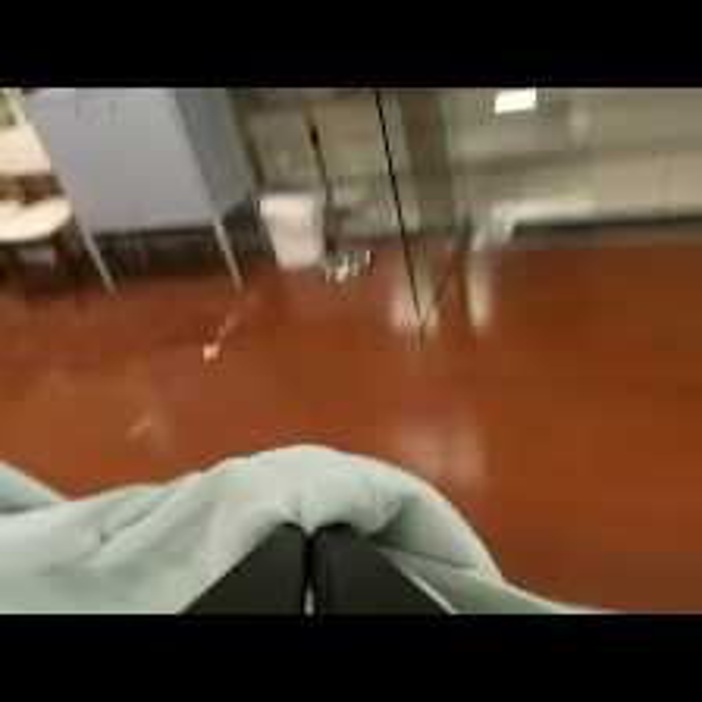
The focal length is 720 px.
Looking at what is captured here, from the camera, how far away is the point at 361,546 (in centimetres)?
16.6

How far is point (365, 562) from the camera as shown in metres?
0.16

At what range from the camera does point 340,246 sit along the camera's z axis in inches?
121.07

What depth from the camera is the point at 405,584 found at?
0.14 meters

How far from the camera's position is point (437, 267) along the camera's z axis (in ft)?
9.54

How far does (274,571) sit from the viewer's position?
0.492 ft

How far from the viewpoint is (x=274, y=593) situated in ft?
0.46
